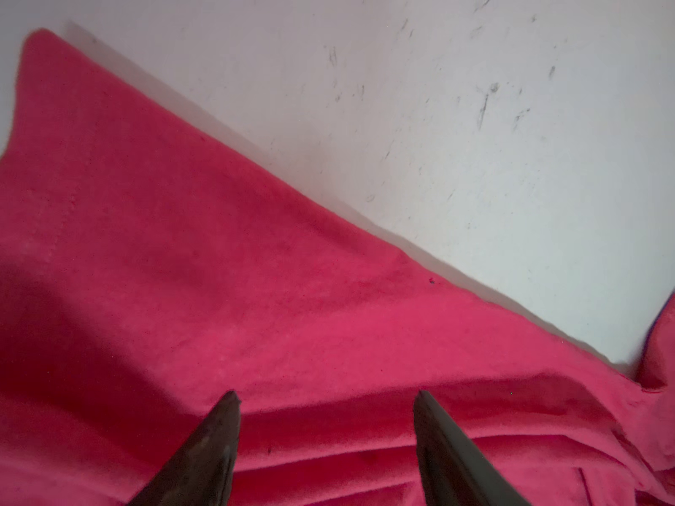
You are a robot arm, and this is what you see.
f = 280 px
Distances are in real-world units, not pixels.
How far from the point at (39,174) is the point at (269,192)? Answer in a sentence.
That's roughly 8 centimetres.

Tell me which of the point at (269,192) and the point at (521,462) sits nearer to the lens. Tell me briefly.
Going with the point at (269,192).

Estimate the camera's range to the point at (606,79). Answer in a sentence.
It's roughly 18 centimetres from the lens.

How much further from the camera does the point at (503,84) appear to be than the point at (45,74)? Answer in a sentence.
The point at (503,84) sits 7 centimetres further back.

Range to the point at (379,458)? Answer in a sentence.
It's 16 centimetres away.

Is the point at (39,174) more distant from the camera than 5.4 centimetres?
Yes

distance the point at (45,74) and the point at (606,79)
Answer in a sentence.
The distance is about 28 centimetres.

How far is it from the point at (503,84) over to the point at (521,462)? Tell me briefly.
Somewhere around 22 centimetres.

